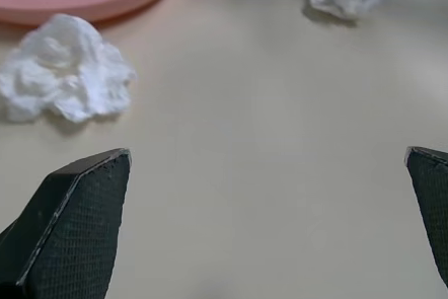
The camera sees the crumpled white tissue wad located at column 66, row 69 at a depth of 22.5cm.
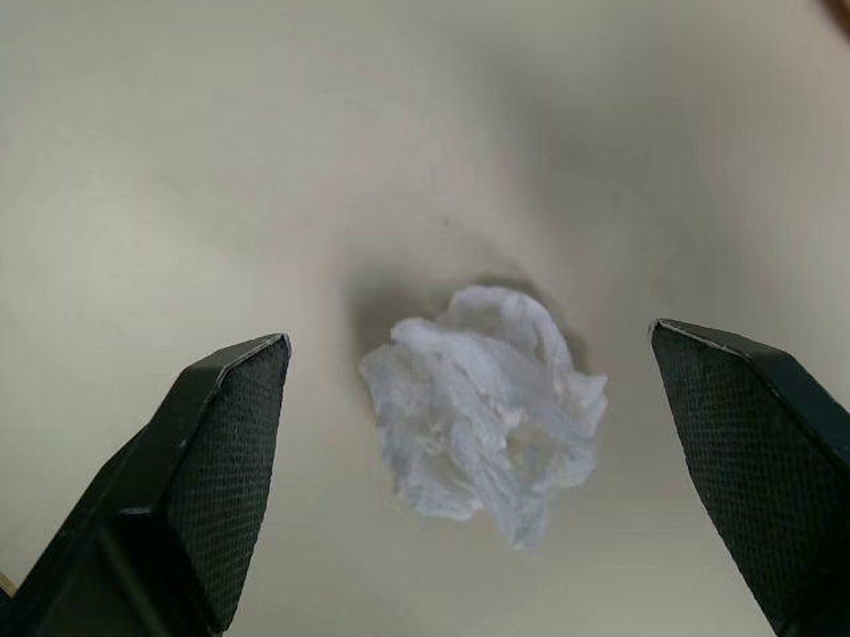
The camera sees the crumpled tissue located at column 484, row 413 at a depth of 11.9cm.
